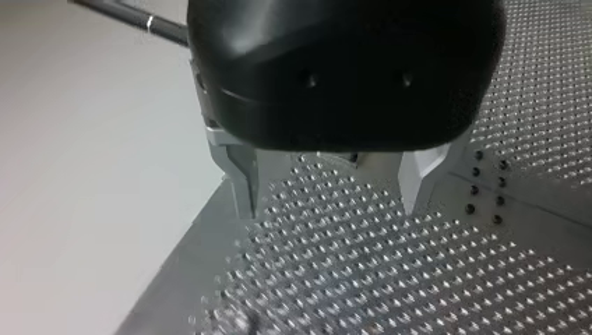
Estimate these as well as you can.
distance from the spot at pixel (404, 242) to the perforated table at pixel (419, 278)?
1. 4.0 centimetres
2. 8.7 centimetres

1

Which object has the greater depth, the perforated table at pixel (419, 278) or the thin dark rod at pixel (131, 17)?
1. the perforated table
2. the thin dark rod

2

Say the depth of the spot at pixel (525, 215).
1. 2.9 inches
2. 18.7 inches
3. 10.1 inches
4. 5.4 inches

2

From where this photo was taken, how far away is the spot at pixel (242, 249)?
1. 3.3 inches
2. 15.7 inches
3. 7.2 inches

2

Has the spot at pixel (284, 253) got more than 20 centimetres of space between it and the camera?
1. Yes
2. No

1

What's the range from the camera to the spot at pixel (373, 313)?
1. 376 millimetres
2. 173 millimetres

1

